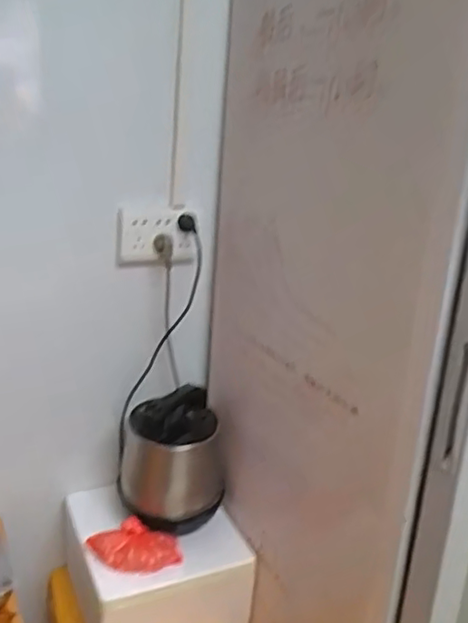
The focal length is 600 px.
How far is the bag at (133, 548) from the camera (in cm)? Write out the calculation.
Opposite edges: (85, 544), (178, 544)
Actual size ≈ 15.7 cm
Size in the image = 178 - 85 = 93 px
Depth = focal length * actual size / size in the image = 600 * 15.7 / 93 = 101.3 cm
